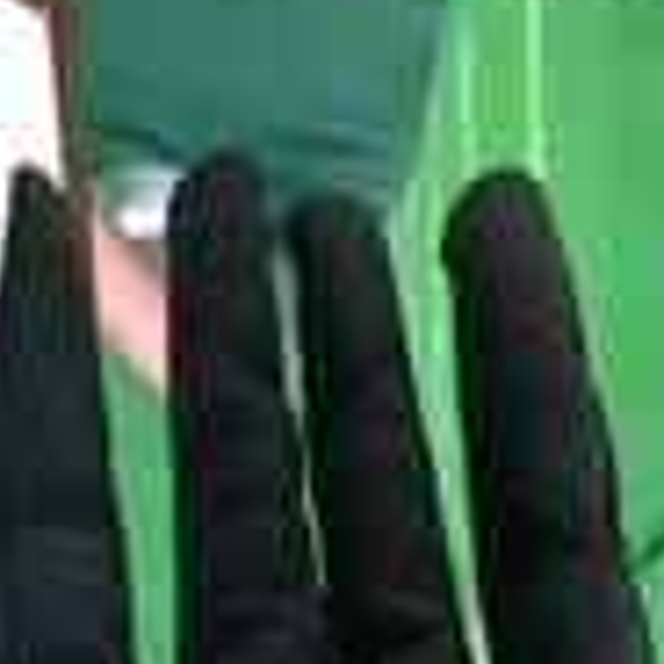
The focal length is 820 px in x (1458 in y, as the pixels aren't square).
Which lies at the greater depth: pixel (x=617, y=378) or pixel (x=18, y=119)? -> pixel (x=617, y=378)
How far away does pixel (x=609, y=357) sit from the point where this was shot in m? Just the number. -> 1.54
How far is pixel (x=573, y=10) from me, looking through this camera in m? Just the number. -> 1.47
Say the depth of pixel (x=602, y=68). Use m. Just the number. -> 1.48
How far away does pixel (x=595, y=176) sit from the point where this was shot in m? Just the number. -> 1.50
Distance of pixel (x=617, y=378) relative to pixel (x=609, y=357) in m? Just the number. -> 0.03
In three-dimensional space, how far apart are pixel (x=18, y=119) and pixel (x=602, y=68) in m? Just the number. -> 1.26
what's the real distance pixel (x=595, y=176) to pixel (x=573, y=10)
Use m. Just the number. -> 0.17
